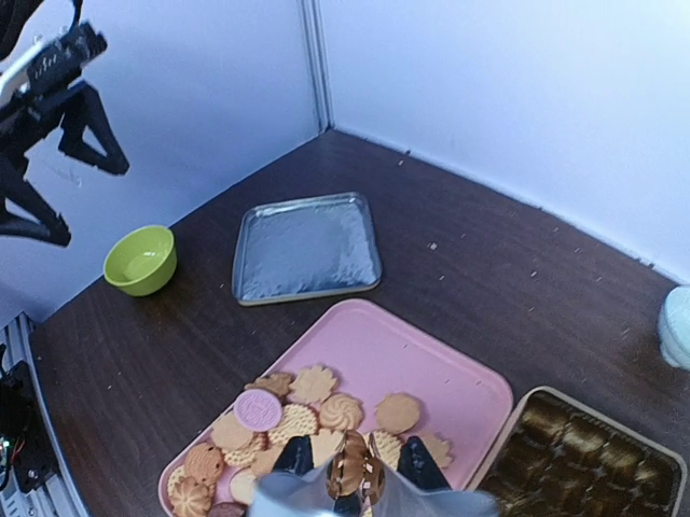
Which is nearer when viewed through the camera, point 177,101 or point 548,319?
point 548,319

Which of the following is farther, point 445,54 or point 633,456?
point 445,54

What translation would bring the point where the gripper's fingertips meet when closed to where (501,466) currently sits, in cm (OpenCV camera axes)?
(11.6, 11.0, 14.4)

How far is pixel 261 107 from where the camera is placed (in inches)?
25.84

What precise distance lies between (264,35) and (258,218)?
35.3cm

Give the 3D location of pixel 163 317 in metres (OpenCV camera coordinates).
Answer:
(-0.242, 0.080, 0.428)

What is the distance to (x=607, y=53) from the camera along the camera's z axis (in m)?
0.335

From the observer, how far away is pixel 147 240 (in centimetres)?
48.3

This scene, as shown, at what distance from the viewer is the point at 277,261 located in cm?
47.8

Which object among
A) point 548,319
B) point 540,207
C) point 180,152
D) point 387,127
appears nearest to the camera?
point 548,319

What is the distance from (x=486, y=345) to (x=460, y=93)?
39.5 cm

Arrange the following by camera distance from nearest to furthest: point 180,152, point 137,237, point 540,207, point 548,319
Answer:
1. point 548,319
2. point 137,237
3. point 540,207
4. point 180,152

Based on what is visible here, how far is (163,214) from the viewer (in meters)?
0.599

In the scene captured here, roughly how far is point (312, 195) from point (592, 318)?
0.446m

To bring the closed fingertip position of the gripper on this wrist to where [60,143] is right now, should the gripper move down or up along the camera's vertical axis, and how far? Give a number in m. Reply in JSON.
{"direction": "up", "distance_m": 0.154}

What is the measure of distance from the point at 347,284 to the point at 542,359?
24.3 centimetres

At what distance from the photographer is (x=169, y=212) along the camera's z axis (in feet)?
1.996

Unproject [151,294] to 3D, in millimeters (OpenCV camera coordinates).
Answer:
(-277, 54, 457)

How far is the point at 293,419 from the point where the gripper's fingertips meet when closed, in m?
0.250

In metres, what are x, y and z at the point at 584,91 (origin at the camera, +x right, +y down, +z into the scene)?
(0.315, -0.221, 0.387)

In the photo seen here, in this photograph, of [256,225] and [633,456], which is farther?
[256,225]

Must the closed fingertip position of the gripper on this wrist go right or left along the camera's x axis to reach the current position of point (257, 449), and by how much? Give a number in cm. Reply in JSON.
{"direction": "left", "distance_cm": 8.3}

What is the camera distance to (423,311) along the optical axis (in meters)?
0.407

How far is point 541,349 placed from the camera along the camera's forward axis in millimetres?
355

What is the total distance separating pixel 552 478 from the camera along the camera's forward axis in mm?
221

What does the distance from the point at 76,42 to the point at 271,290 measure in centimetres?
34.7

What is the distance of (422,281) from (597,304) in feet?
0.759
